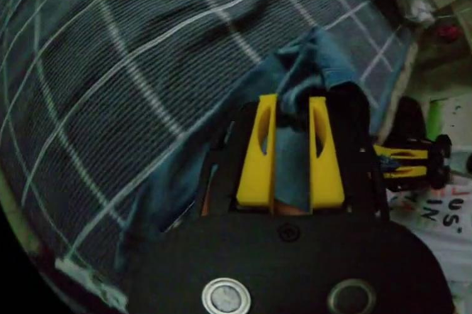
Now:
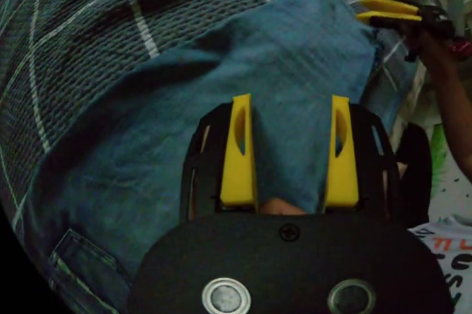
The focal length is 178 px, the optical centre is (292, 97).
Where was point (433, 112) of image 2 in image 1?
[429, 89]
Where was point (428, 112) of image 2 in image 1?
[424, 89]
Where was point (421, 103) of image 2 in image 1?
[417, 82]
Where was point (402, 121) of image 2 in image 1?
[398, 94]
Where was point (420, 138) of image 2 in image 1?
[412, 106]
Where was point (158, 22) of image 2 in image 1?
[248, 38]
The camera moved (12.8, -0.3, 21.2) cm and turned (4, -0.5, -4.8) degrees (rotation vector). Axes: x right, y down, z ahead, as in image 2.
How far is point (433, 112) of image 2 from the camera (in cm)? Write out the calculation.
Match in image 1: (429, 89)
Lens distortion: too large to triangulate
Estimated depth: about 206.7 cm
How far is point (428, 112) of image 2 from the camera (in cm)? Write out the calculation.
Match in image 1: (424, 89)
Lens distortion: too large to triangulate
Estimated depth: about 215.6 cm
